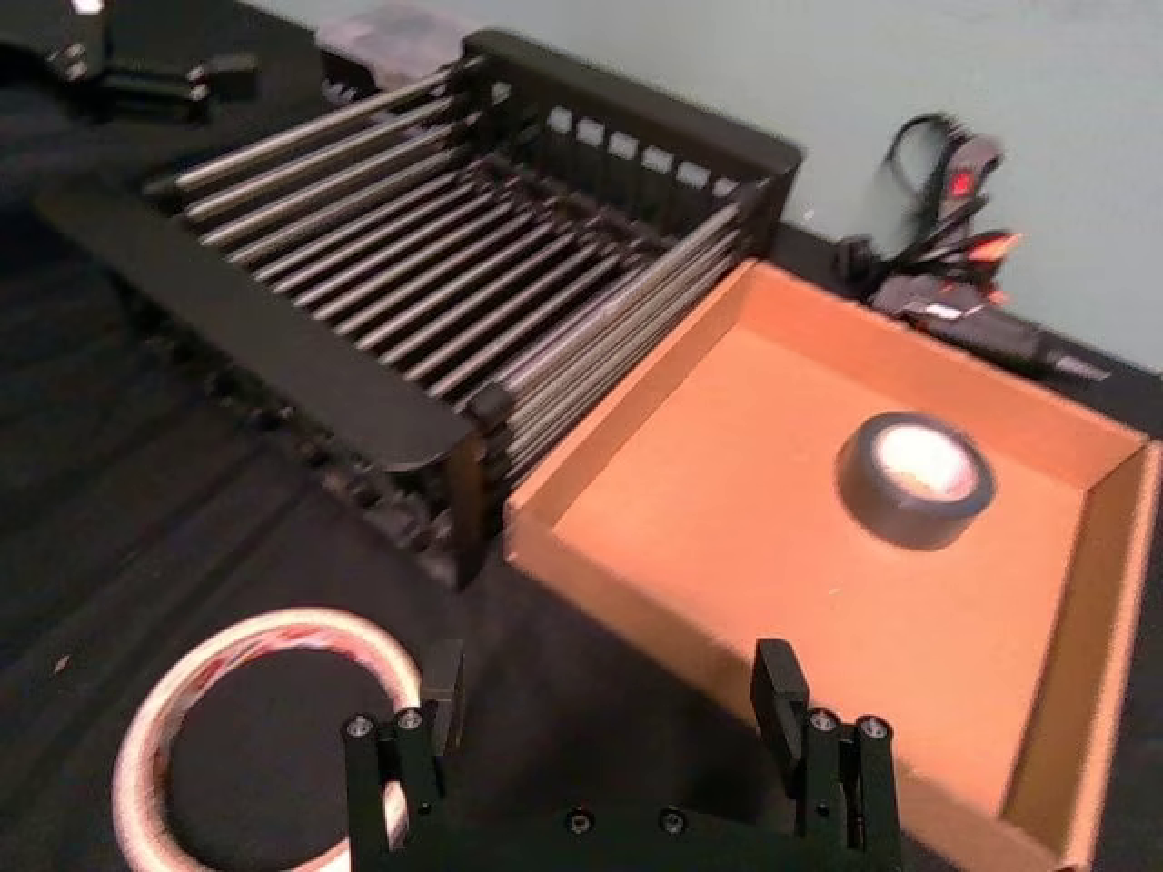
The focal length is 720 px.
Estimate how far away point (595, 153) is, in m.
0.412
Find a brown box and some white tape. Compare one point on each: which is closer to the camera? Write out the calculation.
Brown box: pixel (687, 518), depth ≈ 30.7 cm
White tape: pixel (148, 843), depth ≈ 20.3 cm
Depths: 20.3 < 30.7
Closer to the camera: white tape
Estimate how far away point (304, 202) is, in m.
0.370
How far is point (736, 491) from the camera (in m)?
0.318
